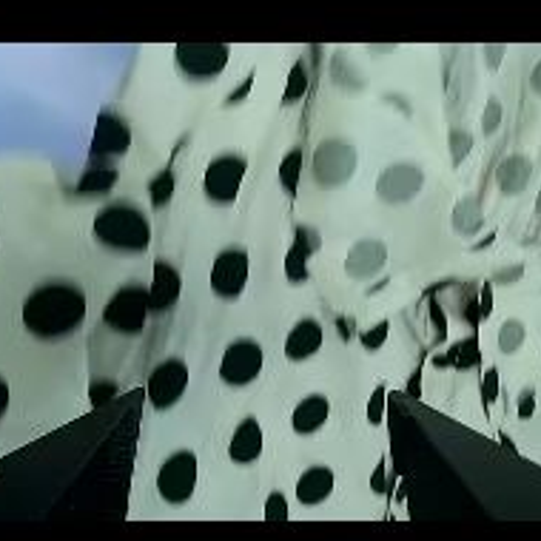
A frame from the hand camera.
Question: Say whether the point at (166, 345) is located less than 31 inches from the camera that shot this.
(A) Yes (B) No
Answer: A

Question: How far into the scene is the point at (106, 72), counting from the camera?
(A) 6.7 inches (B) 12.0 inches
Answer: B

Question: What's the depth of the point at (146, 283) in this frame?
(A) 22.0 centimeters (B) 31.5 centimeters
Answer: B

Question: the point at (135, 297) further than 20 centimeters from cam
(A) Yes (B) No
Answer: A

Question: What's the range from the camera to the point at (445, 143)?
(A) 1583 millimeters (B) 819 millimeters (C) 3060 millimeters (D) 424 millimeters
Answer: D

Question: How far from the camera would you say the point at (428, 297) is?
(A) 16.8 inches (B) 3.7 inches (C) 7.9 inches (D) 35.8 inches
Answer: A

